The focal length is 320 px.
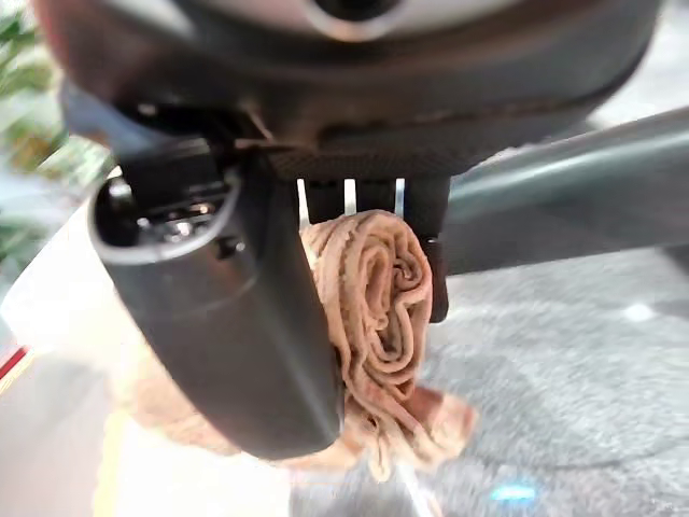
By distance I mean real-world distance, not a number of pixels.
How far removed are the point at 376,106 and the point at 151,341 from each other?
0.199 feet

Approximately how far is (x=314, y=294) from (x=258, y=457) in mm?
54

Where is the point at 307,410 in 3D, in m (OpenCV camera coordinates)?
(-0.009, 0.037, 0.085)

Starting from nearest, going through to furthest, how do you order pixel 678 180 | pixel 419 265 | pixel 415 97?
pixel 415 97, pixel 419 265, pixel 678 180

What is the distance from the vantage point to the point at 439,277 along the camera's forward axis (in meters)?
0.116

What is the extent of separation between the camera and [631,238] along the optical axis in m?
0.166

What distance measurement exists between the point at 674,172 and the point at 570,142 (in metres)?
0.050

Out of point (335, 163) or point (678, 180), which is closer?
point (335, 163)

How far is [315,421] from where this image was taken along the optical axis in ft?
0.289

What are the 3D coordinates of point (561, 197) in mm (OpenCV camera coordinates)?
(120, -39, 178)

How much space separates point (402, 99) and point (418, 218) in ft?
0.212

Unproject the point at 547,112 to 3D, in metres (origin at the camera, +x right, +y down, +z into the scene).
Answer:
(0.034, -0.026, 0.055)

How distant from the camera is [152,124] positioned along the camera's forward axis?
0.056 m

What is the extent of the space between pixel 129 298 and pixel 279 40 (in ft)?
0.160

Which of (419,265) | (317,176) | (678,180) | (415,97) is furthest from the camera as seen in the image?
(678,180)

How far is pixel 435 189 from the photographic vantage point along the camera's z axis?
103 millimetres

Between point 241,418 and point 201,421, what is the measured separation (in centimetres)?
5.6

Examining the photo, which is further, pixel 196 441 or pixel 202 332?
pixel 196 441

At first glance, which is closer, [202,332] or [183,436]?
[202,332]

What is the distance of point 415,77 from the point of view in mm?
48

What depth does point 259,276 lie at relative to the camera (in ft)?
0.208

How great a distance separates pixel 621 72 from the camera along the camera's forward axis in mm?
50

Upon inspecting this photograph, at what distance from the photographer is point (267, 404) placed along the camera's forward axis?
0.261 feet
